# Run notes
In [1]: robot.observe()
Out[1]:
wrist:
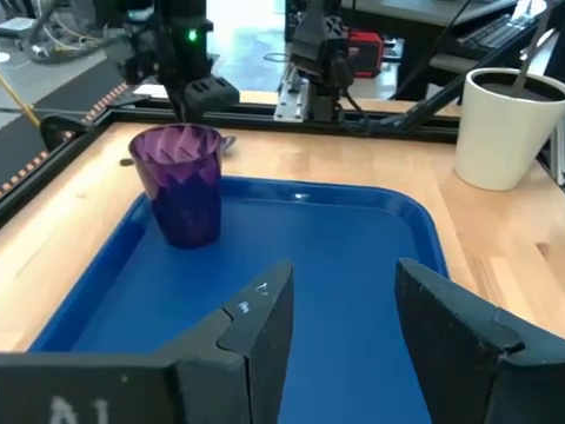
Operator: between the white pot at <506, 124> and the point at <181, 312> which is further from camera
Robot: white pot at <506, 124>
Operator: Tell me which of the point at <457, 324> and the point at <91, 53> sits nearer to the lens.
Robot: point at <457, 324>
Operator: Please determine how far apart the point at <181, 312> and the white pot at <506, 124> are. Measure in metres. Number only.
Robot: 0.432
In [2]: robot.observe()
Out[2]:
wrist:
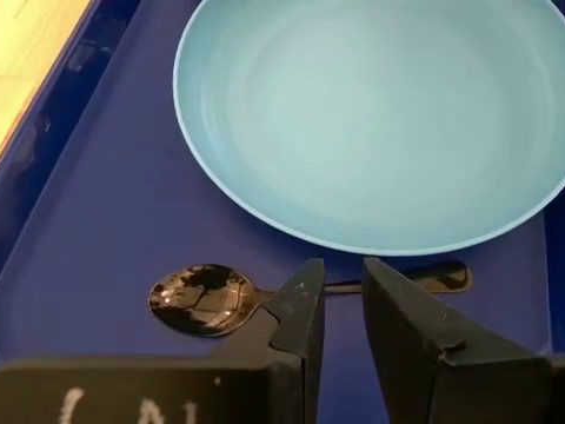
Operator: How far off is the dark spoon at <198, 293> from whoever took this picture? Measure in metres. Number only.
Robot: 0.199
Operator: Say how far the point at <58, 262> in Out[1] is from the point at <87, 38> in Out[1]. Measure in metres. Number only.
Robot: 4.335
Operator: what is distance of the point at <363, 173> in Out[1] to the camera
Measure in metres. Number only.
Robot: 0.554
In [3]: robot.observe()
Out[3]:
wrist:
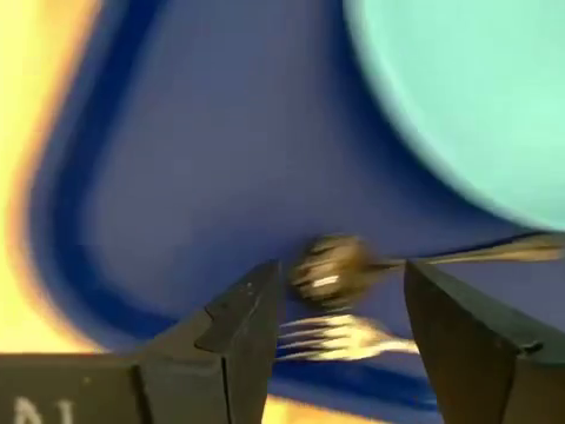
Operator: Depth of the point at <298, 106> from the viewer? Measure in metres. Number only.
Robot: 0.199
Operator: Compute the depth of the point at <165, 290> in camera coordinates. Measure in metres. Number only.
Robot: 0.184
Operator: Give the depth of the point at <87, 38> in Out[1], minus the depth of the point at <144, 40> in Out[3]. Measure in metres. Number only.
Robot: 3.767
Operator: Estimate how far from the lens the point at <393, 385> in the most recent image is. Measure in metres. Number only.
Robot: 0.194
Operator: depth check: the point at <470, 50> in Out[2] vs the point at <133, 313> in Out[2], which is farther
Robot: point at <470, 50> in Out[2]
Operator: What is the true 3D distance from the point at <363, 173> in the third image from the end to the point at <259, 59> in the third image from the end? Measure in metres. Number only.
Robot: 3.261
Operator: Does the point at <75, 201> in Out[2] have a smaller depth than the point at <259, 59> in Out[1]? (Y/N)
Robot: Y
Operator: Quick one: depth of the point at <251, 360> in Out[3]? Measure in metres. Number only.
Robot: 0.075
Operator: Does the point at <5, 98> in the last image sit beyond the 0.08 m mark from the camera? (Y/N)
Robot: Y
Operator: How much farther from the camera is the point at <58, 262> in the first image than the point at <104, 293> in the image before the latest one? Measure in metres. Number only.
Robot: 0.186
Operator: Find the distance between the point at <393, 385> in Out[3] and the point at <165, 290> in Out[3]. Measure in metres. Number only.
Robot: 0.126
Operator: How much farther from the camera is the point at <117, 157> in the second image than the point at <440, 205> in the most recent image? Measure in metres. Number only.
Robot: 0.052
